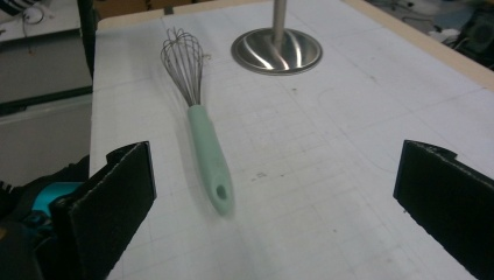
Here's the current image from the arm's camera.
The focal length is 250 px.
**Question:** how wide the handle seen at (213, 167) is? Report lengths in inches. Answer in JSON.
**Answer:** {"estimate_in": 0.9}

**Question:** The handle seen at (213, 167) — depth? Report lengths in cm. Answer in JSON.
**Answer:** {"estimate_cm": 23.5}

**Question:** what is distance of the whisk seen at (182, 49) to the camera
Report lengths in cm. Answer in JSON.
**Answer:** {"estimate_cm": 42.0}

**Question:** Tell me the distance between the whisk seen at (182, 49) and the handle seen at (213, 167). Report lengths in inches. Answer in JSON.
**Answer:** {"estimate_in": 10.5}

